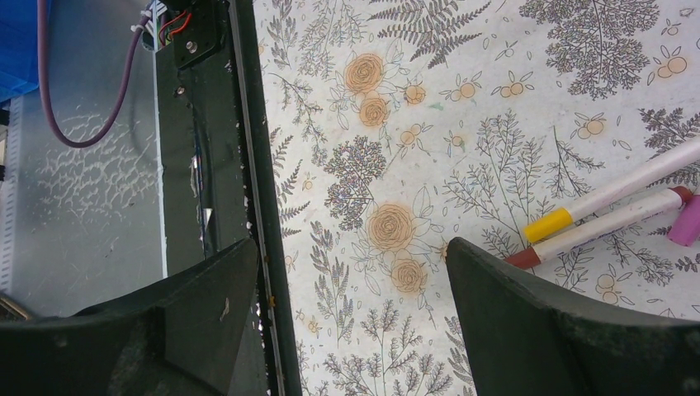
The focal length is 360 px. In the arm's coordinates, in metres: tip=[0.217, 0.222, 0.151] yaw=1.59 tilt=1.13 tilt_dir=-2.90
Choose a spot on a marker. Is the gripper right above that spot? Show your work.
Marker: pixel (669, 198)
Spot straight below the gripper: (432, 259)
Error right in the image: about 0.149 m
Error up in the image: about 0.033 m
Image right, in the arm's axes = (cos(yaw), sin(yaw)) = (cos(1.59), sin(1.59)) = (-0.019, 1.000)
Image up, in the arm's axes = (-sin(yaw), cos(yaw)) = (-1.000, -0.019)
Move = error right * image right + error up * image up = 0.149 * (-0.019, 1.000) + 0.033 * (-1.000, -0.019) = (-0.036, 0.148) m
Goal = tip + move = (0.217, 0.222) + (-0.036, 0.148) = (0.181, 0.370) m
Distance to move = sqrt((-0.036)^2 + 0.148^2) = 0.152 m
Lined up (within 0.02 m)? 0.152 >= 0.02, so no
